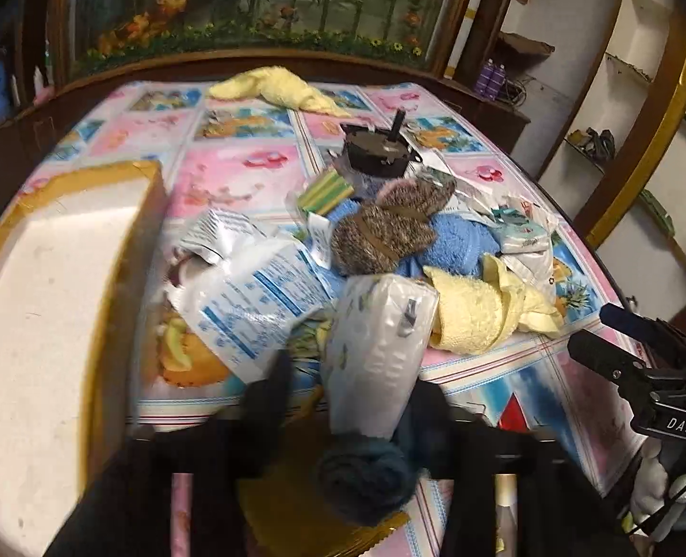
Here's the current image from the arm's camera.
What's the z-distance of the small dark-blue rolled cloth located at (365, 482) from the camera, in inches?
2.8 in.
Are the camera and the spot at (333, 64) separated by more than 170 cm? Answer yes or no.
No.
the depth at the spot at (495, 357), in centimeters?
18.1 cm.
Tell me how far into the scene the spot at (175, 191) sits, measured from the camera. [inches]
8.9 in.
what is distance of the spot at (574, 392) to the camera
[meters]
0.172 m.
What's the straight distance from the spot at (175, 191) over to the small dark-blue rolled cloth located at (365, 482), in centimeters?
25.9 cm.
